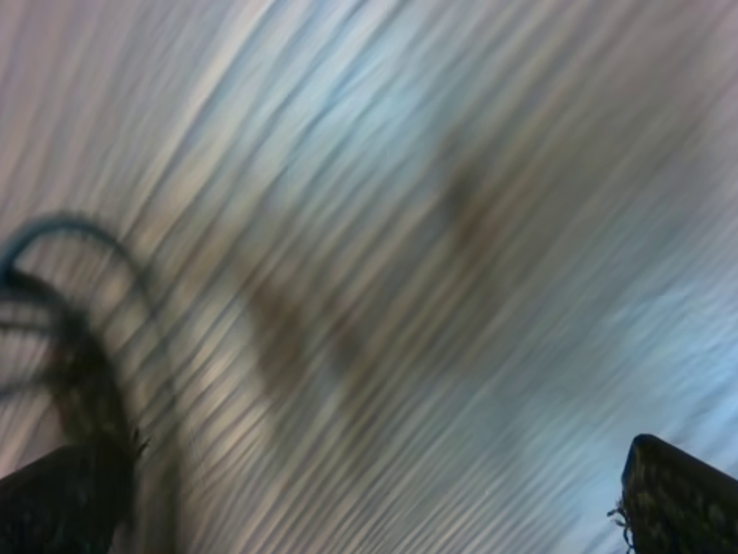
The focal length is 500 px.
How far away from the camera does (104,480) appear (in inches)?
3.41

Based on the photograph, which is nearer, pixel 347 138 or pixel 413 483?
pixel 347 138

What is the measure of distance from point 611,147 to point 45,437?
0.669 ft

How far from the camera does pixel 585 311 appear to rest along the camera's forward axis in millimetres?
135

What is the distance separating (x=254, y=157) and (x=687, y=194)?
11.4cm

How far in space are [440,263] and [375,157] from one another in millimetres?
34

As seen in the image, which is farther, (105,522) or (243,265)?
(243,265)

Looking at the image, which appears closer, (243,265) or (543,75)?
(543,75)

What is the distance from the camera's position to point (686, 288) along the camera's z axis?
0.129 metres

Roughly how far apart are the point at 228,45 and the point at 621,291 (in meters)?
0.124

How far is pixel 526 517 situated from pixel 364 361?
0.071 meters

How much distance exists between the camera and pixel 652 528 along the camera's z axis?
0.280 feet

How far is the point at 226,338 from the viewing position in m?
0.156

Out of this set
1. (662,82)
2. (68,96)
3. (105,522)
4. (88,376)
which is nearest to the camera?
(105,522)

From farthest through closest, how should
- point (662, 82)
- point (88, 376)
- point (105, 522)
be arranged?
point (88, 376) → point (662, 82) → point (105, 522)

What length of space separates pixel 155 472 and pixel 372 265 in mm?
108

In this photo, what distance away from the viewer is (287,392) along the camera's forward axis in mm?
158

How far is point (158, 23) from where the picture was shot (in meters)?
0.135

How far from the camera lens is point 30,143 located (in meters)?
0.151

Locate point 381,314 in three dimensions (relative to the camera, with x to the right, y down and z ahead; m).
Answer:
(0.004, 0.011, 0.146)

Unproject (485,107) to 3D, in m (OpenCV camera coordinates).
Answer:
(0.030, -0.043, 0.126)

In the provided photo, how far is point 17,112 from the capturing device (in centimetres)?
14.9

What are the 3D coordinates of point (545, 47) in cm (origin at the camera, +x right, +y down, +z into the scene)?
(4.3, -5.6, 12.1)
